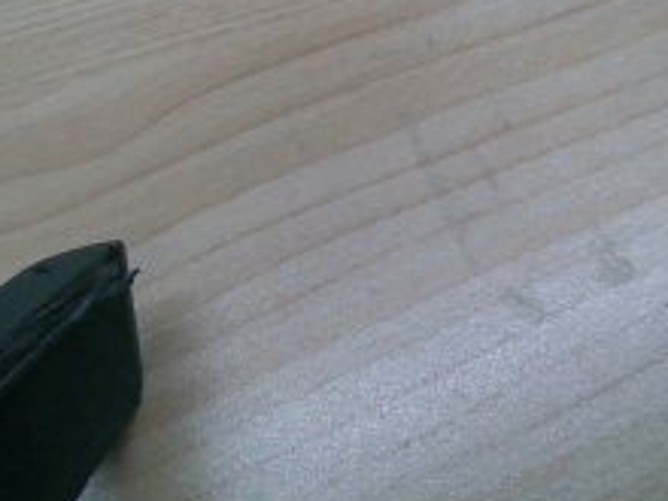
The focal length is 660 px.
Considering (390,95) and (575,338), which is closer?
(575,338)

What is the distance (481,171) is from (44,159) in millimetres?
78

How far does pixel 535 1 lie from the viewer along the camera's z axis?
0.417 feet

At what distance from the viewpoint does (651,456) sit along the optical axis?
9.3cm

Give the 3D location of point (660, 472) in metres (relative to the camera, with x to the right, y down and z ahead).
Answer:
(0.047, 0.032, 0.092)

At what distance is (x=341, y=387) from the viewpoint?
101 mm

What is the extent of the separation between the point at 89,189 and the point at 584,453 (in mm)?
92

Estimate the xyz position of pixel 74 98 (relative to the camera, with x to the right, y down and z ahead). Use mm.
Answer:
(-48, -29, 127)

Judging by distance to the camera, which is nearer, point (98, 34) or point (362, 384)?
point (362, 384)

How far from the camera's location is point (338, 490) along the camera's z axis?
96 mm

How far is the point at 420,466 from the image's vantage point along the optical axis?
0.314 ft

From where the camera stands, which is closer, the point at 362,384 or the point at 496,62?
the point at 362,384

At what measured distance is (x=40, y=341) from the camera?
6.9 cm

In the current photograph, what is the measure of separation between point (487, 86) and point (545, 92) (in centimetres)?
1.1

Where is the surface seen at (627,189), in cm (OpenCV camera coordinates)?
(5.1, -1.0, 10.9)

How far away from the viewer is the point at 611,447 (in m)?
0.09

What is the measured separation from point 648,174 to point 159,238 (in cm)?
8.5

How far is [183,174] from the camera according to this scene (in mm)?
118

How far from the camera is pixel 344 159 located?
117mm

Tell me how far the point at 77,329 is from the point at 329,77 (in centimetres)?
7.0

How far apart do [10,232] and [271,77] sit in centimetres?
5.3
